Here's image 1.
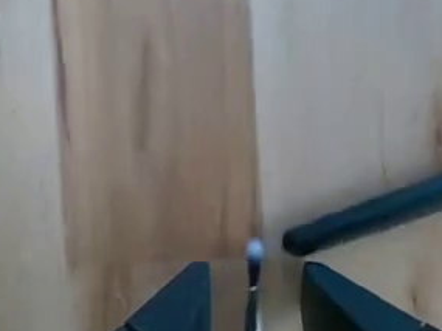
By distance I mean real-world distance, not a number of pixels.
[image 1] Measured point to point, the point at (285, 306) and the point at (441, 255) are 3.5 cm apart.
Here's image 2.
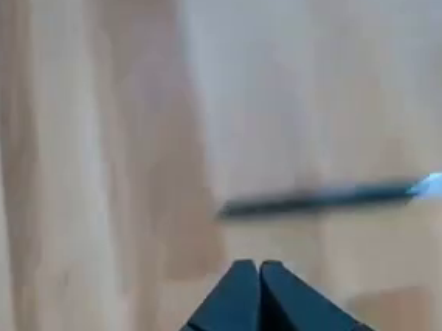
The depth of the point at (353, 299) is 20.2 cm.
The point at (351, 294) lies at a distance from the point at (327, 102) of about 8.3 cm.
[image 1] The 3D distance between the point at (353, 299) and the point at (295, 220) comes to 2.7 cm.
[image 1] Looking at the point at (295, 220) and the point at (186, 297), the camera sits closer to the point at (186, 297).
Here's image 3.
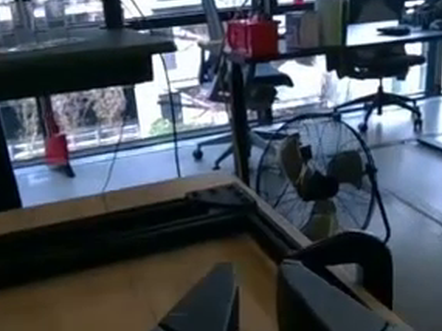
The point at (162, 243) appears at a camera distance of 47.1 cm.
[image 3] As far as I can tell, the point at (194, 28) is 333.2 cm from the camera.
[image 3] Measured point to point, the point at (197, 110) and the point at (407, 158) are 138.7 cm apart.
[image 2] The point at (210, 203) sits 21.1 cm from the camera.
